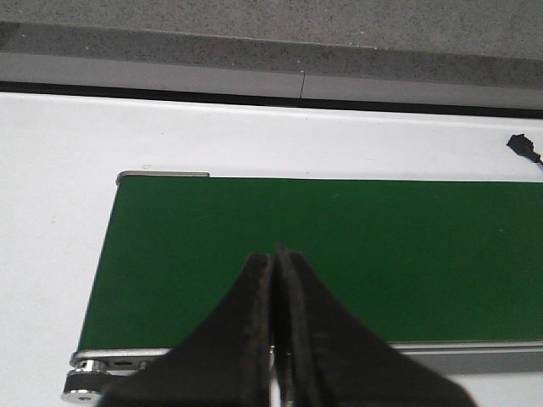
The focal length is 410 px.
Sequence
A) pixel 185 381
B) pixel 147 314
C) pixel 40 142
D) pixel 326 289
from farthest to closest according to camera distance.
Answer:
1. pixel 40 142
2. pixel 147 314
3. pixel 326 289
4. pixel 185 381

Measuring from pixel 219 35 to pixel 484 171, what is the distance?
351mm

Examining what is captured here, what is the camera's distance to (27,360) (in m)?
0.323

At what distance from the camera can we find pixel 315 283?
0.309 feet

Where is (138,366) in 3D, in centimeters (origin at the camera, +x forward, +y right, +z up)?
(27.5, -8.7, -11.9)

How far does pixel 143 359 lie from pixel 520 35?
1.851 feet

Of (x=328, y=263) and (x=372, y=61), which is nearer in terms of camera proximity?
(x=328, y=263)

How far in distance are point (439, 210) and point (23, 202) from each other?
399 mm

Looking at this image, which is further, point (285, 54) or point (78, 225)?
point (285, 54)

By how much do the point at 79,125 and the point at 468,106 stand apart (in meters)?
0.505

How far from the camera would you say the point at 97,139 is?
48.3cm

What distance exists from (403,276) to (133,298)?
0.201 m

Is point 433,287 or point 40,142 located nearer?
point 433,287

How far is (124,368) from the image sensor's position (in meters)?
0.276

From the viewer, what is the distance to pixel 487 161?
1.689 feet

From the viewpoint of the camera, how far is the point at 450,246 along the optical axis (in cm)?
34.4

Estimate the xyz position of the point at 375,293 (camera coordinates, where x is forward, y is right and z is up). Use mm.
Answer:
(311, 77, -81)

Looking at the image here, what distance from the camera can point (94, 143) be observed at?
47.9 centimetres

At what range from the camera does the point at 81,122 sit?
1.639ft

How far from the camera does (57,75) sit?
0.519 meters

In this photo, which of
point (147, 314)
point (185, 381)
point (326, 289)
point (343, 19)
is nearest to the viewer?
point (185, 381)

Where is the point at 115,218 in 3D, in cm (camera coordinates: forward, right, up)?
(33.7, -12.6, -2.7)

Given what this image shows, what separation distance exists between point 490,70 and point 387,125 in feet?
0.442
